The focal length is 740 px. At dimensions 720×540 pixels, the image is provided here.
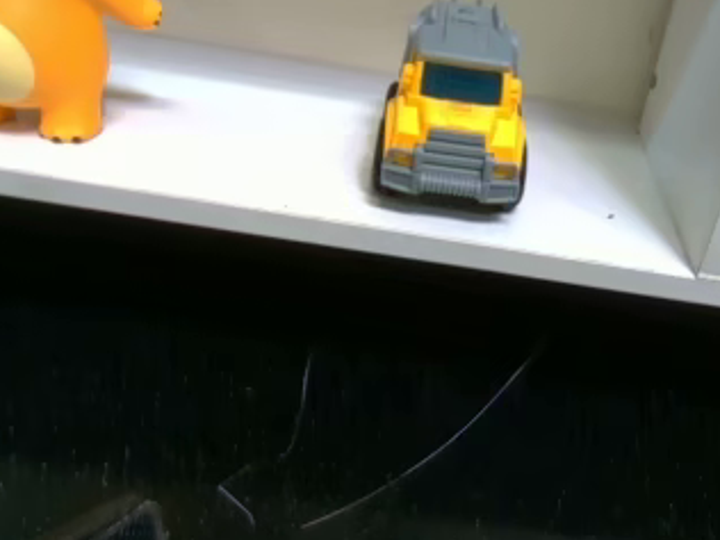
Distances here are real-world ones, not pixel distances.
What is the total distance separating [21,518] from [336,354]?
151 millimetres

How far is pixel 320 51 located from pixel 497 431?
10.80 inches

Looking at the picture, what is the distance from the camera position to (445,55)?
31.0cm

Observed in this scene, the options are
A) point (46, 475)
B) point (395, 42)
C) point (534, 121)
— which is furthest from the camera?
point (395, 42)

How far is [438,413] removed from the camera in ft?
1.113

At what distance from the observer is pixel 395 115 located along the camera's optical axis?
1.012 ft

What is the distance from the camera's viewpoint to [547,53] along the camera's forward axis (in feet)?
1.498

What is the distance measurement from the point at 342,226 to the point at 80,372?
5.57 inches

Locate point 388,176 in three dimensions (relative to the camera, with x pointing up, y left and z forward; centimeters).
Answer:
(3.8, -1.3, 30.7)

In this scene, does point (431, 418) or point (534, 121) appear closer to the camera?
point (431, 418)

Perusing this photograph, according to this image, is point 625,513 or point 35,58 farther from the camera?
point 35,58

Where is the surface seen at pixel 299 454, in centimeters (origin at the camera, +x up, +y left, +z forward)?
(-7.8, 2.4, 31.3)

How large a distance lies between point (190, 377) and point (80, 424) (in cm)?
5.1

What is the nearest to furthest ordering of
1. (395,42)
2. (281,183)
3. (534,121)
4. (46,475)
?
(46,475) → (281,183) → (534,121) → (395,42)

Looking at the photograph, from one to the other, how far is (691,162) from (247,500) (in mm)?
242

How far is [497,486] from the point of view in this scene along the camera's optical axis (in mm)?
302

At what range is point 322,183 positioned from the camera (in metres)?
0.333

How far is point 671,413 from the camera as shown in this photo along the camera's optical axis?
348mm

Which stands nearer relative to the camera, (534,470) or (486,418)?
(534,470)

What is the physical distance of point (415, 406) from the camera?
343 millimetres

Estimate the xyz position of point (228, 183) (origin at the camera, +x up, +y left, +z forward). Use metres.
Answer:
(0.036, 0.053, 0.325)

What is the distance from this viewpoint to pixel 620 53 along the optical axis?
44.8cm

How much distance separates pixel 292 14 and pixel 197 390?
0.819 feet
